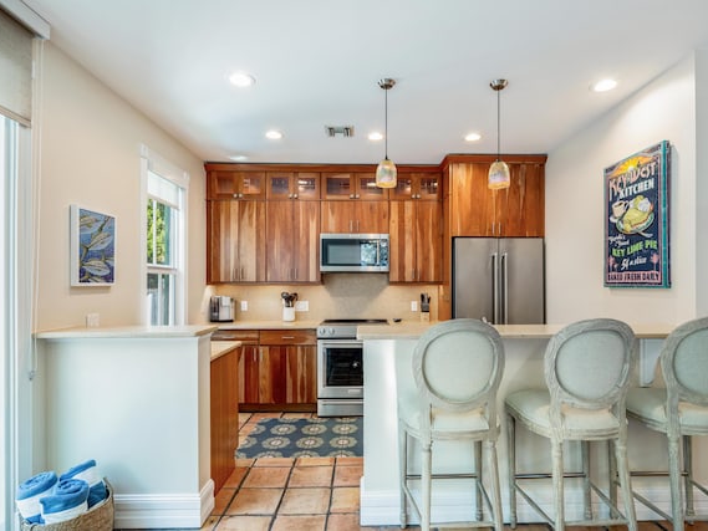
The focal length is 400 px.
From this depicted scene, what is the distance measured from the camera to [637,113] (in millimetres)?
2493

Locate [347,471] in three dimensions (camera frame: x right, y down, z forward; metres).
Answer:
(-0.04, 1.40, 2.72)

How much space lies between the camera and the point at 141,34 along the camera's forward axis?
201cm

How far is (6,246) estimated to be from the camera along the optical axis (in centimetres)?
190

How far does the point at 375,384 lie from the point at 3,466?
1.76 meters

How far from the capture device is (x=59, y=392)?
211cm

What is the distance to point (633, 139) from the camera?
252 centimetres

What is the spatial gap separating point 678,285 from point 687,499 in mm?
1098

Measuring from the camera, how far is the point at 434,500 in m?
2.14

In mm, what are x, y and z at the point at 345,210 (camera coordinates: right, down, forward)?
(-88, -579, 4253)

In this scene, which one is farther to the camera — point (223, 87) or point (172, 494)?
point (223, 87)

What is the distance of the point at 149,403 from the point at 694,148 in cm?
317

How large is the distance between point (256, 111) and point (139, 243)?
1.25 meters

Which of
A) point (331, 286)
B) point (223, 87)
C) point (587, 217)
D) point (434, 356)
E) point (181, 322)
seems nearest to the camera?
point (434, 356)

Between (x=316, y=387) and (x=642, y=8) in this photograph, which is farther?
(x=316, y=387)

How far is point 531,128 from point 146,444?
3.40 meters

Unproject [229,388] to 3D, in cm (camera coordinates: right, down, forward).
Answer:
(-82, 81, 269)

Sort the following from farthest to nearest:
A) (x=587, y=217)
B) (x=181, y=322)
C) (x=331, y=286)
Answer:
(x=331, y=286), (x=181, y=322), (x=587, y=217)

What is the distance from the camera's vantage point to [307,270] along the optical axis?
427cm

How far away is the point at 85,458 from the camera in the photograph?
6.92 ft

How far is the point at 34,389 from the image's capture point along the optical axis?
79.1 inches

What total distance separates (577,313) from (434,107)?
201cm
